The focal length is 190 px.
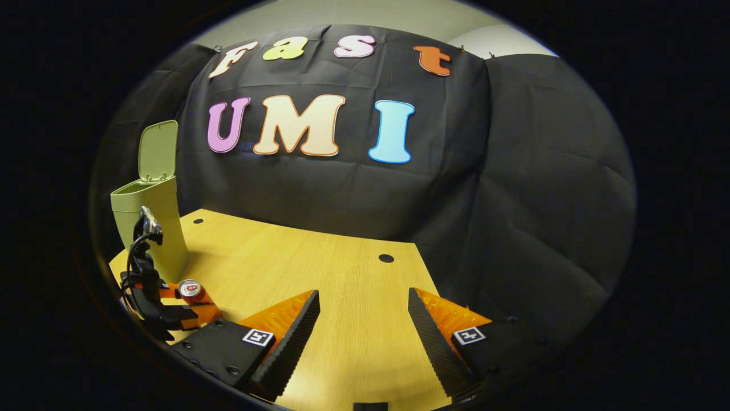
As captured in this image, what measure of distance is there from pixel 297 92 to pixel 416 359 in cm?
97.3

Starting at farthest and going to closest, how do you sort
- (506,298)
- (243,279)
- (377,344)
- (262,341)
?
1. (506,298)
2. (243,279)
3. (377,344)
4. (262,341)

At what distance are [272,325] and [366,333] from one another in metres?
0.307

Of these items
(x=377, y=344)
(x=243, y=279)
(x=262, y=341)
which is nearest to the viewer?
(x=262, y=341)

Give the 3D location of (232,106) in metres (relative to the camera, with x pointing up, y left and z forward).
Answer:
(0.575, 0.556, 0.508)

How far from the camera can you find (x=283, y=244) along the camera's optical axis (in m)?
0.611

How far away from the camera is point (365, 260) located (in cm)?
60.2

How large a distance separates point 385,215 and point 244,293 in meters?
0.571

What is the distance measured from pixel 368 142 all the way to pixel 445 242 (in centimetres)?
58.1

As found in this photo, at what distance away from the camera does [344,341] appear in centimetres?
29.6

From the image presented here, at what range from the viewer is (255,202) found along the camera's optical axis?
69.8 cm

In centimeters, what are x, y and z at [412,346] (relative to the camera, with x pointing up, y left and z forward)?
(-28.3, -10.5, 29.3)

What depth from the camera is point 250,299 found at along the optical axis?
13.48 inches

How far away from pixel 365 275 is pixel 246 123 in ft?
2.610

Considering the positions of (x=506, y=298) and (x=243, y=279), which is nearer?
(x=243, y=279)

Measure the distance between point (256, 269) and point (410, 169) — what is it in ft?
2.058

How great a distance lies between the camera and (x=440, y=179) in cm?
65.7

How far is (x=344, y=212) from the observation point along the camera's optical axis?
2.348 feet

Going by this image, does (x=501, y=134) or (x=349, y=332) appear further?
(x=501, y=134)

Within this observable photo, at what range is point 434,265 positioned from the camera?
85.0 centimetres

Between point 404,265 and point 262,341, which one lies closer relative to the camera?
point 262,341

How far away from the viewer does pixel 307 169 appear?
64.3 centimetres

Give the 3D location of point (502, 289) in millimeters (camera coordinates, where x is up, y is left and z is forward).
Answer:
(-292, -549, 534)
